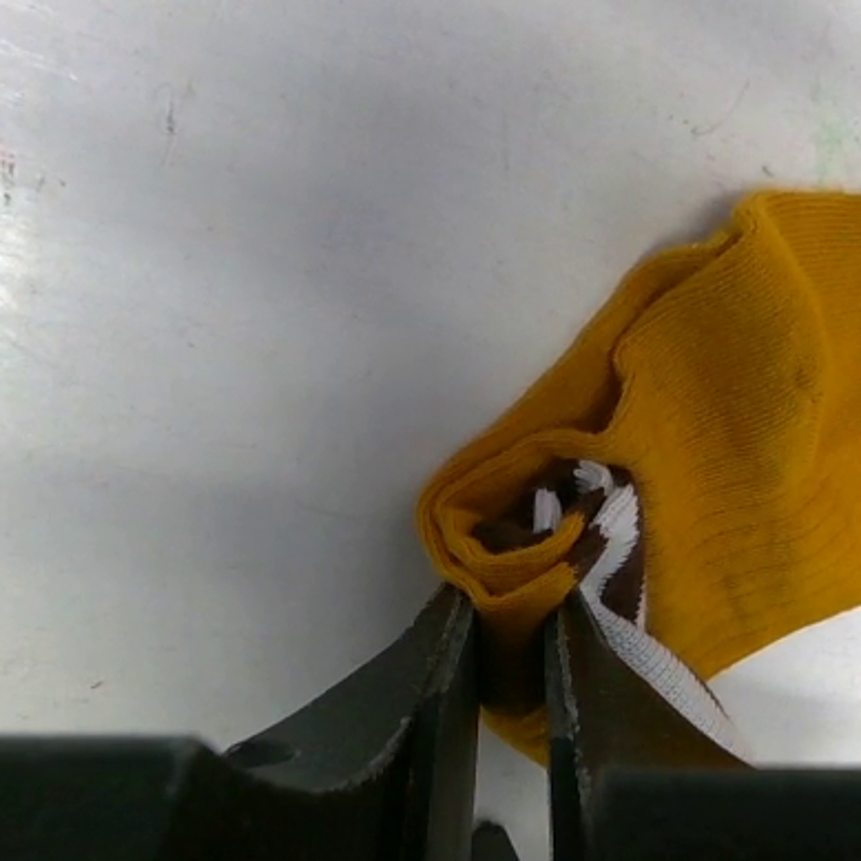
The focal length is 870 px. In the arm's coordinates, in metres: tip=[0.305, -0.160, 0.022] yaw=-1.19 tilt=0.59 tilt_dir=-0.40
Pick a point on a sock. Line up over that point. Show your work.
Sock: at (848, 377)
Where the gripper would land: (517, 595)
Error right in the picture ≈ 0.072 m
Error up in the picture ≈ 0.027 m
Picture right, in the arm's axes = (cos(yaw), sin(yaw)) = (cos(-1.19), sin(-1.19)) = (0.372, -0.928)
Picture up, in the arm's axes = (-sin(yaw), cos(yaw)) = (0.928, 0.372)
Move = error right × picture right + error up × picture up = 0.072 × (0.372, -0.928) + 0.027 × (0.928, 0.372) = (0.052, -0.057) m
Target = tip + move = (0.305, -0.160) + (0.052, -0.057) = (0.357, -0.217) m
Distance to move = √(0.052² + (-0.057)²) = 0.077 m
Lined up already (within 0.02 m)? 0.077 ≥ 0.02, so no
